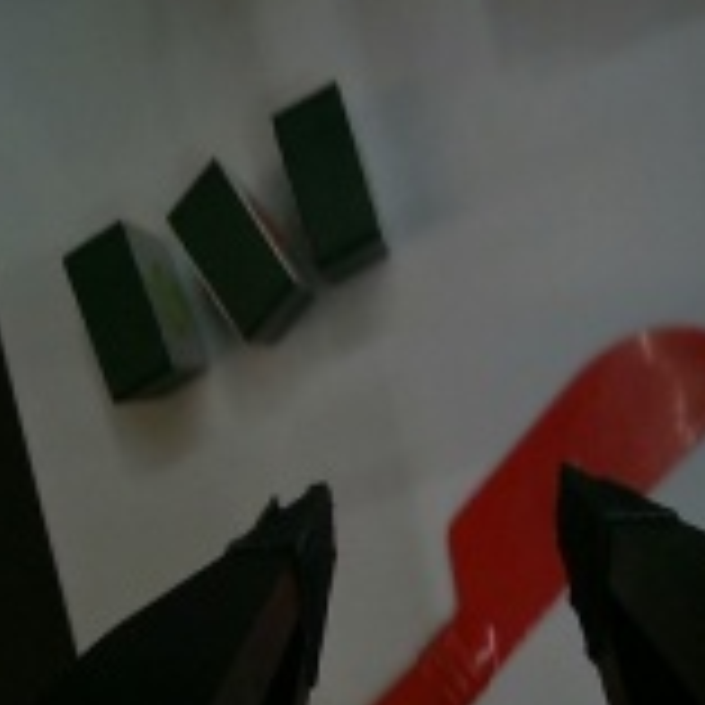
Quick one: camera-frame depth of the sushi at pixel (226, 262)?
20.8 centimeters
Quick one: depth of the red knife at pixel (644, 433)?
22.8 centimeters
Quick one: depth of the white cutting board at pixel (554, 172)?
23.3 centimeters
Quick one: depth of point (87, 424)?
24.8 centimeters
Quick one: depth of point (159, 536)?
24.5 centimeters
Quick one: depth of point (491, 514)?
23.2 centimeters
